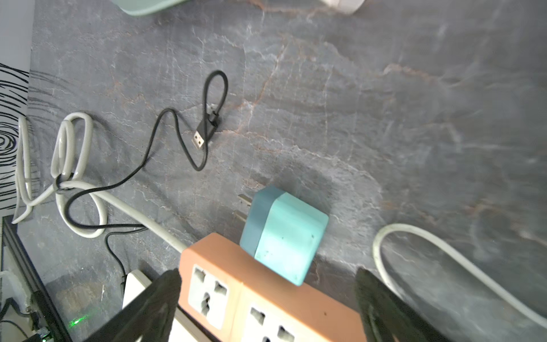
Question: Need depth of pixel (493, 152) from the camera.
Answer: Around 9.1 cm

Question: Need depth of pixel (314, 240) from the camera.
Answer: Around 10.6 cm

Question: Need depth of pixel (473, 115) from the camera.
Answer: Around 9.3 cm

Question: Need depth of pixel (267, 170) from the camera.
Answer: Around 14.3 cm

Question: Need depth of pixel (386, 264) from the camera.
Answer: Around 11.3 cm

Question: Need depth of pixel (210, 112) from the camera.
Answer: Around 16.3 cm

